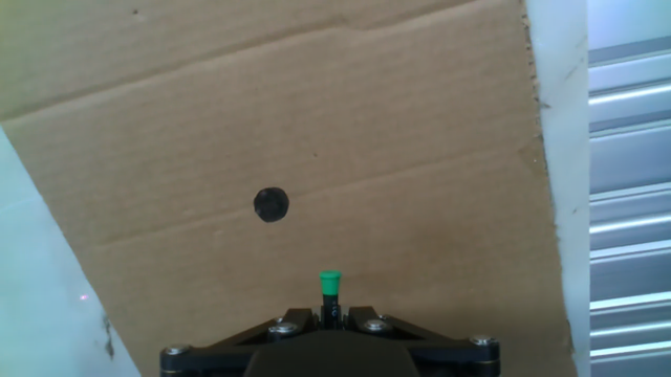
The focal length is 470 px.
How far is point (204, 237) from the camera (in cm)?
29.0
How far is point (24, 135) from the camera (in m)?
0.27
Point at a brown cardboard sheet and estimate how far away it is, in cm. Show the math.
Position in the image: (352, 103)
Edge pixels: (39, 188), (547, 188)
Apparent span = 547 - 39 = 508 px
Real span ≈ 29.7 cm
Depth = focal length × real span / apparent span = 470 × 29.7 / 508 = 27.5 cm
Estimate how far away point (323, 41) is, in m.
0.24
